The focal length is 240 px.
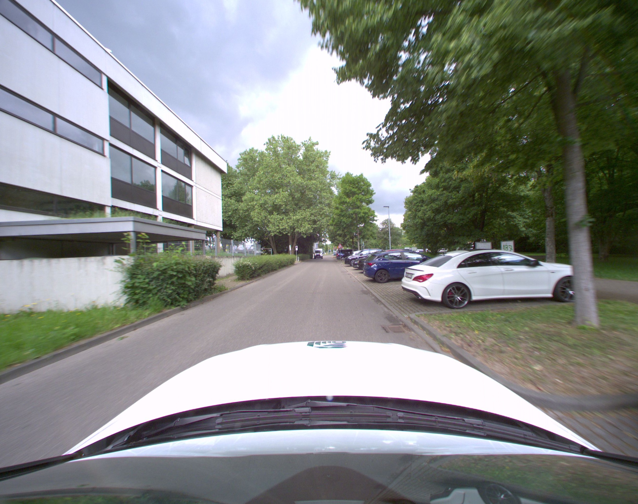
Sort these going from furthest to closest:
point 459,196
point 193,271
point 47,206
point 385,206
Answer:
point 385,206, point 459,196, point 47,206, point 193,271

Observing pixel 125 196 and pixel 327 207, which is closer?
pixel 125 196

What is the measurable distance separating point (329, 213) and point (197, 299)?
3026 cm

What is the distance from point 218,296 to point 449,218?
2175cm

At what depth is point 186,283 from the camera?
7011mm

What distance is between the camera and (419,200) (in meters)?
29.2

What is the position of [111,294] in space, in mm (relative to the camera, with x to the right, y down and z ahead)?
(-5527, 1134, 6224)

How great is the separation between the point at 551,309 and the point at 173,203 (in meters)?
18.0

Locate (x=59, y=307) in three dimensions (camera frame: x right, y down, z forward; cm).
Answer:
(-687, 146, 621)

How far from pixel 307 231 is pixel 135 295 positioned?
102ft

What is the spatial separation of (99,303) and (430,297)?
845 cm

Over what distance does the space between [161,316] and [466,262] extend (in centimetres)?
759

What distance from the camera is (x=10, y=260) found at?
267 inches

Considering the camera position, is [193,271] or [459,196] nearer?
[193,271]

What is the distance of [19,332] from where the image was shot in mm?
3783

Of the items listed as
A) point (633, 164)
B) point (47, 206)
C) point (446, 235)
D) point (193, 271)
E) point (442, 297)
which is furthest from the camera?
point (446, 235)

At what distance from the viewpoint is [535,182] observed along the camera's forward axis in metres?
9.44

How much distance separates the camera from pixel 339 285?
1100cm

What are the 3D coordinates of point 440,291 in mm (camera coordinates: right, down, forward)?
(2926, 996, 5978)

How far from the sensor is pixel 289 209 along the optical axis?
123ft

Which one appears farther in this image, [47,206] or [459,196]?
[459,196]

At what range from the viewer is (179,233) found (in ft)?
26.7

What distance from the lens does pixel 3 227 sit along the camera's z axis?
632 centimetres
